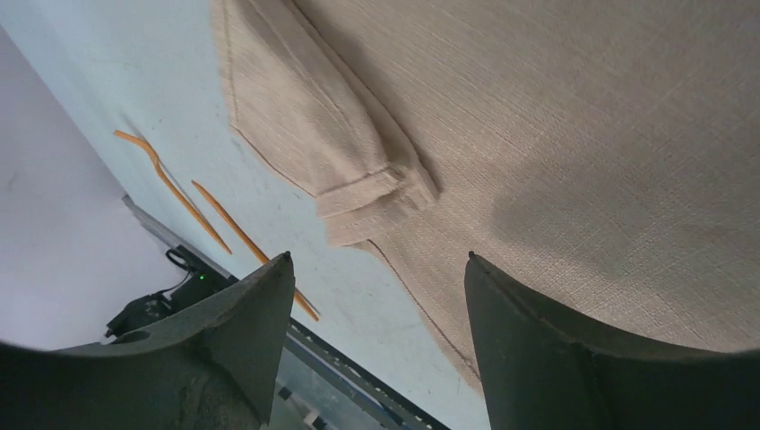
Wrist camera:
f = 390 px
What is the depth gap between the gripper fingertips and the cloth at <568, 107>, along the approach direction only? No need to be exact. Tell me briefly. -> 1 cm more.
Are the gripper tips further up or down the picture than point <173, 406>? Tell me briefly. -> In the picture, the gripper tips appear further up.
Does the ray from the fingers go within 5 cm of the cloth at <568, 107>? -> No
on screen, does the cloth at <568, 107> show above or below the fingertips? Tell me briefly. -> The cloth at <568, 107> appears above the fingertips in the photo.
